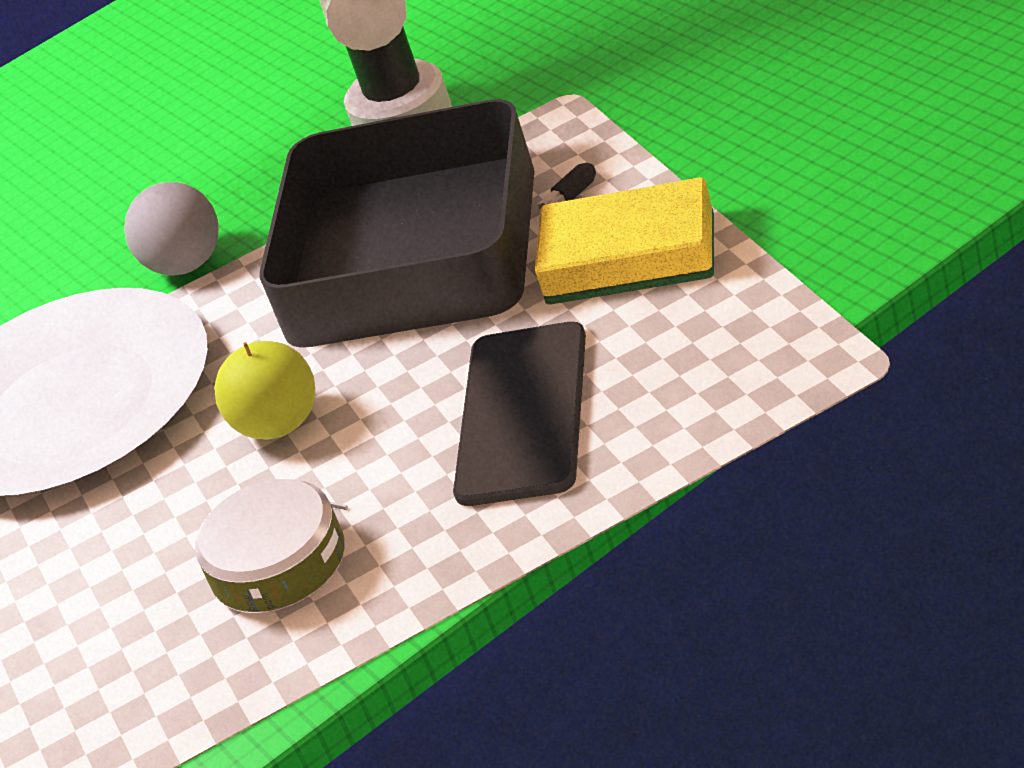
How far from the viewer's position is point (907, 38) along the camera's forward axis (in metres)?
1.585

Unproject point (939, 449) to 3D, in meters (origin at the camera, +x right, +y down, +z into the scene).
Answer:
(0.507, 0.078, 2.626)

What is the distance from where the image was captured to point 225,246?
1.611m

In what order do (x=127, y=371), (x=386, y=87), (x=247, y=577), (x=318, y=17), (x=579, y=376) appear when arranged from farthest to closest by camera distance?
(x=318, y=17) → (x=386, y=87) → (x=127, y=371) → (x=579, y=376) → (x=247, y=577)

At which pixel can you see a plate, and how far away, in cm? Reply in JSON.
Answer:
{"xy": [91, 381], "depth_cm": 151.7}

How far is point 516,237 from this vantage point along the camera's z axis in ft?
4.846

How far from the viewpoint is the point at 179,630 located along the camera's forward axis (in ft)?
4.291

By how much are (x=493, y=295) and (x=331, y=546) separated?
236 millimetres

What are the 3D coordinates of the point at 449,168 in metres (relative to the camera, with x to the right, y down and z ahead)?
(-0.045, -0.156, 1.603)

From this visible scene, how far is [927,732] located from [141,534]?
1173 mm

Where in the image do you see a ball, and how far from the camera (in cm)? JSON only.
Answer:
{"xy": [171, 228], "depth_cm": 154.9}

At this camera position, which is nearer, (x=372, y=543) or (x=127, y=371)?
(x=372, y=543)

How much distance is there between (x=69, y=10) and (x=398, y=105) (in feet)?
8.615

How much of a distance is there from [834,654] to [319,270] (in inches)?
42.21

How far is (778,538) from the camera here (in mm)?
2584

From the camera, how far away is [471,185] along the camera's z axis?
158.0cm

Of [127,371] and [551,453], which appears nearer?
[551,453]

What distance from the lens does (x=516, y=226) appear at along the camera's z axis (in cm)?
148.3

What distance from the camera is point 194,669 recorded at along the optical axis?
1279 mm
